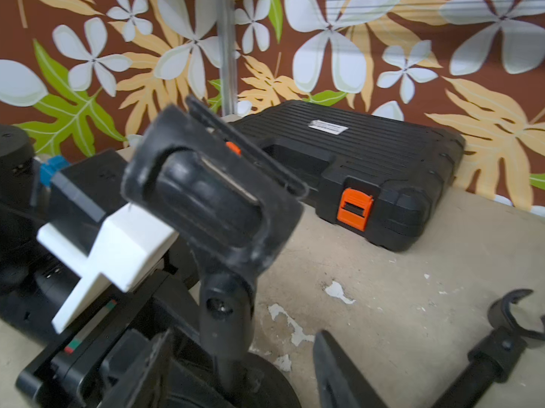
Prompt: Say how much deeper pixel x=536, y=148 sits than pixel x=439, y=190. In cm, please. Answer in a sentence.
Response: The camera's distance to pixel x=536, y=148 is greater than its distance to pixel x=439, y=190 by 9.2 cm.

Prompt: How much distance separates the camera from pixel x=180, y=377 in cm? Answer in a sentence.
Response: From the lens, pixel x=180, y=377 is about 12.4 cm away.

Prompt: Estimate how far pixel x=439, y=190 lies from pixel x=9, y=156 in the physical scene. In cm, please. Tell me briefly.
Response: Straight-line distance, pixel x=9, y=156 to pixel x=439, y=190: 41.1 cm.

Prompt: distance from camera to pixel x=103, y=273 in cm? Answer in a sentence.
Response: Pixel x=103, y=273 appears at a camera distance of 9.2 cm.

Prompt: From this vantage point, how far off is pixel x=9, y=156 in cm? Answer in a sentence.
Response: The distance between the lens and pixel x=9, y=156 is 11.4 cm.

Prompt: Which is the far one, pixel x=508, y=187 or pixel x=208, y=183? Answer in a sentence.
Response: In this photo, of pixel x=508, y=187 and pixel x=208, y=183, the more distant one is pixel x=508, y=187.

